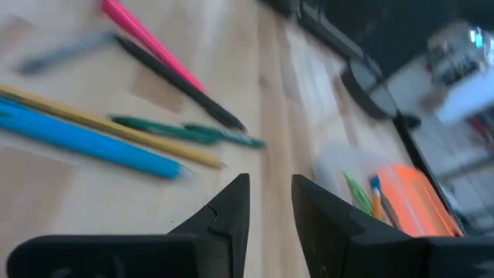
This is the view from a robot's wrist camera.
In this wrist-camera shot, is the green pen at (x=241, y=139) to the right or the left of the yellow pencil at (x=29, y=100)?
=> Right
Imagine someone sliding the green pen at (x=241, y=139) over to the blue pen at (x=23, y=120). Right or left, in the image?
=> Left
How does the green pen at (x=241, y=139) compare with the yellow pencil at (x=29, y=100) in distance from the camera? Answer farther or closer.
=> Farther
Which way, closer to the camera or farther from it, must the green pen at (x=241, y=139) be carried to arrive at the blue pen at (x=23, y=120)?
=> Closer
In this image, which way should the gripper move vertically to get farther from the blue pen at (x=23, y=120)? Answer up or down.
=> Down
